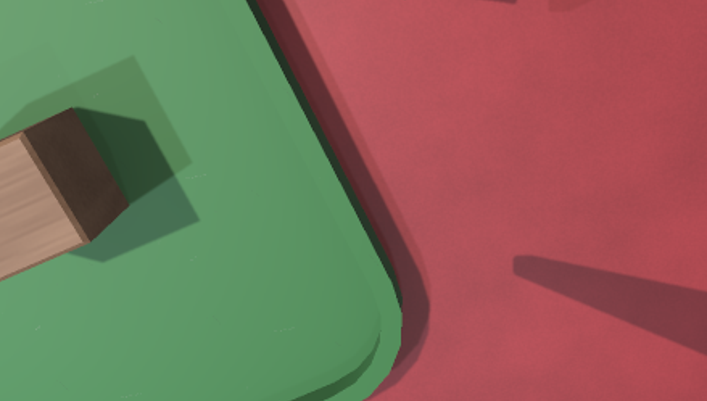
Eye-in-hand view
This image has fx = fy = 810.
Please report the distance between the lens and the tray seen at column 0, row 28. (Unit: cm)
About 21.2 centimetres
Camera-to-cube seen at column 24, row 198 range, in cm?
About 19.4 centimetres
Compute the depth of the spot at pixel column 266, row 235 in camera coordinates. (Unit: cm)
About 22.4 centimetres
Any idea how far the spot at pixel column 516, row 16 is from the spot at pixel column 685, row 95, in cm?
About 5.0 centimetres
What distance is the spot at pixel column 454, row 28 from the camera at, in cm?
About 20.5 centimetres
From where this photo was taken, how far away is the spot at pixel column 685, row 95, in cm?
About 20.6 centimetres
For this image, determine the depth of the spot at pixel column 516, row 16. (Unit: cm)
About 20.3 centimetres
